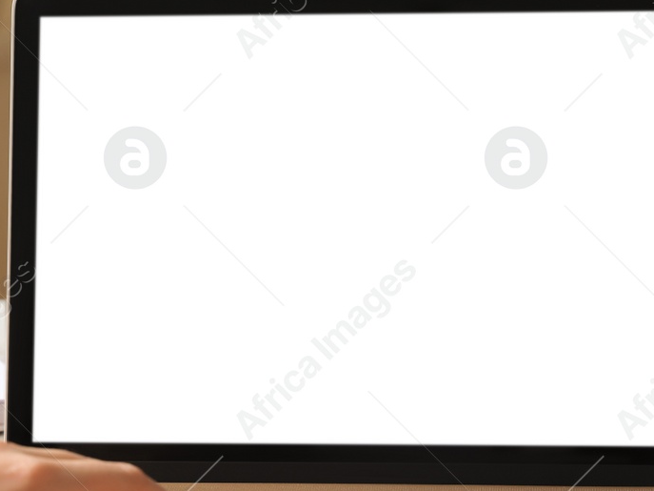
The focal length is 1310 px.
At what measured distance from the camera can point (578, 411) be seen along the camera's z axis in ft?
2.07

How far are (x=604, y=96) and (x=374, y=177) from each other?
0.12m

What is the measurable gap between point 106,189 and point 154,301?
0.06 meters

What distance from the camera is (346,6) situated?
0.67 meters

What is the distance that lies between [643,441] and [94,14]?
1.14ft

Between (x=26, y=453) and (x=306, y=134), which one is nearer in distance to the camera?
(x=26, y=453)

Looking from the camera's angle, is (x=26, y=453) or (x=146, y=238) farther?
(x=146, y=238)

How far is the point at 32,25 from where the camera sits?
677mm

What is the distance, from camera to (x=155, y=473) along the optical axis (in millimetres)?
642

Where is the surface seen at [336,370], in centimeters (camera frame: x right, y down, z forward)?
(0, 6, 65)

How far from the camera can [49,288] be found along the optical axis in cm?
66

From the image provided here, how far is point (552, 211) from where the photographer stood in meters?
0.65

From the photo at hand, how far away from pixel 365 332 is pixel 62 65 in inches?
8.1

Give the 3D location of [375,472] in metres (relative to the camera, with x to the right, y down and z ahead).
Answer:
(0.02, 0.11, 0.63)

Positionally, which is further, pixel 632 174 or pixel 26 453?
pixel 632 174

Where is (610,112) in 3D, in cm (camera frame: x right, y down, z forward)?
(14, -7, 65)

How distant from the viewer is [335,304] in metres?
0.66

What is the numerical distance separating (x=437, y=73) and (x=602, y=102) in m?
0.08

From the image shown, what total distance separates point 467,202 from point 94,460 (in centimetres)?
22

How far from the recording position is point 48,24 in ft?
2.22

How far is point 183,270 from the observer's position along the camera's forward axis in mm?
666
